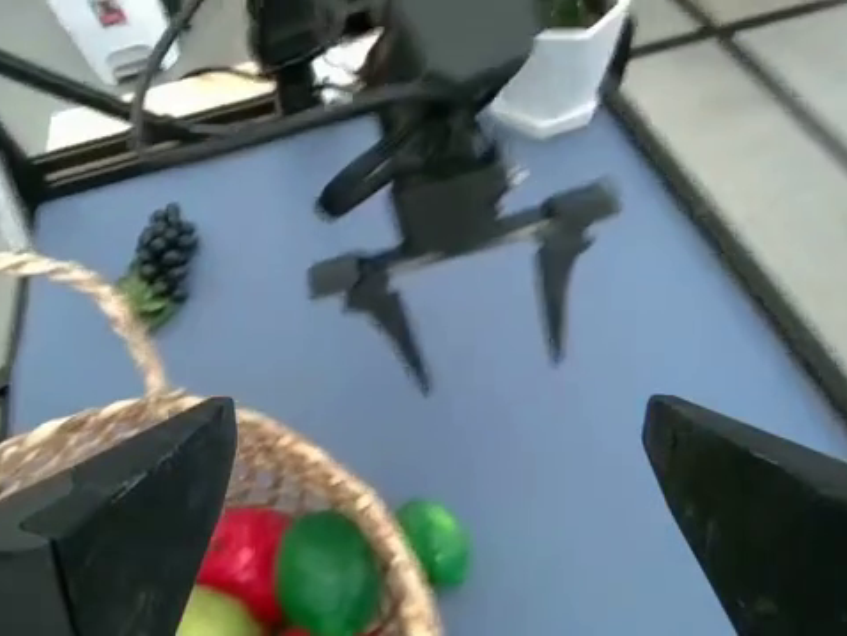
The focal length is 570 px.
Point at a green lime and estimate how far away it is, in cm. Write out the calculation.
Location: (438, 537)
Endpoints: (419, 500), (461, 582)
Size in the image = √((461 - 419)² + (582 - 500)²) = 92 px
True size ≈ 6.5 cm
Depth = focal length × true size / size in the image = 570 × 6.5 / 92 = 40.3 cm
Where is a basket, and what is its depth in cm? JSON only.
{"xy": [29, 456], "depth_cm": 31.7}
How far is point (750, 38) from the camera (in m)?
2.073
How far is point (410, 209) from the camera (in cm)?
27.5
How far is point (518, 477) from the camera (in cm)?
47.6
